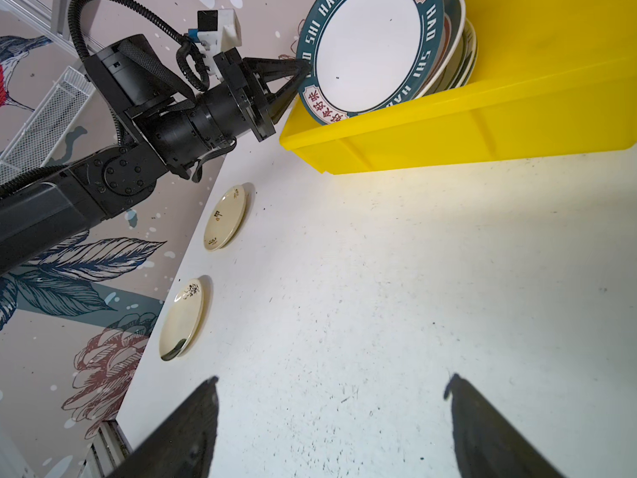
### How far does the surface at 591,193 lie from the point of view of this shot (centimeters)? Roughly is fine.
21 centimeters

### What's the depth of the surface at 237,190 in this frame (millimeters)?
658 millimeters

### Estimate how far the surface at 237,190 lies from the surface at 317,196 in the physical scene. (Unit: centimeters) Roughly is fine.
28 centimeters

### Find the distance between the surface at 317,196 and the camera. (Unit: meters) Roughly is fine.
0.45 meters

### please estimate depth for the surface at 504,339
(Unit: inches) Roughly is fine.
8 inches

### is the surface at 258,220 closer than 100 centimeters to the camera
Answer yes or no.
yes

